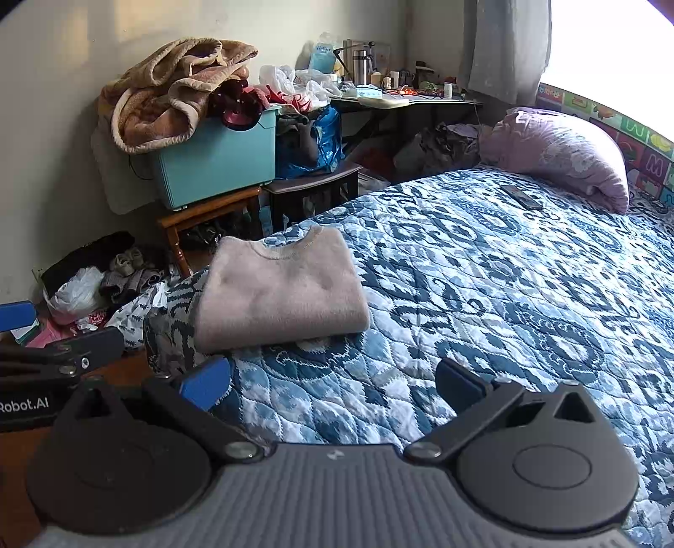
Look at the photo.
depth from camera for point x=493, y=366
Reply in plain English. I'd say 39.1 cm.
Depth-wise, which is further back, point x=343, y=189 or point x=160, y=116? Reply in plain English. Point x=343, y=189, I'd say.
How much distance separates the camera from point x=534, y=165? Reply in plain English. Close to 100.0 cm.
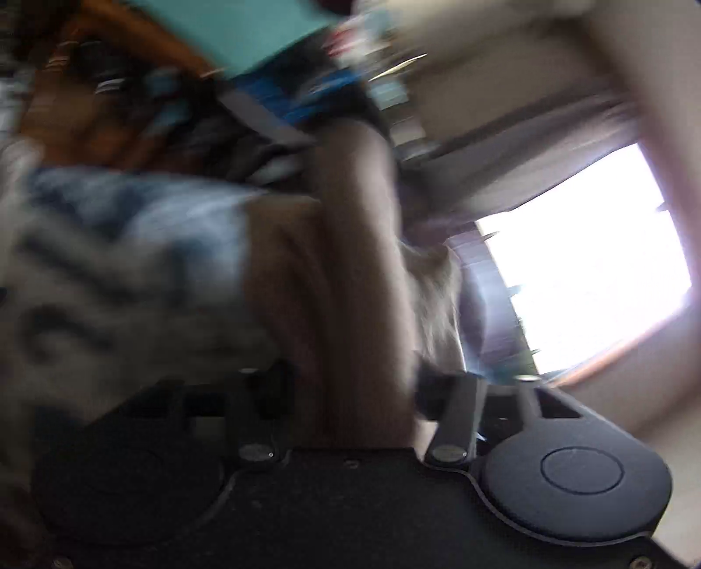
depth from camera for point x=447, y=385
Reply in plain English. I'd say 10.0 cm.
Depth-wise, which is further back, point x=390, y=475 or point x=453, y=203? Reply in plain English. Point x=453, y=203, I'd say.
How much distance separates the camera from point x=209, y=446? Reply in plain English. Close to 5.8 cm.
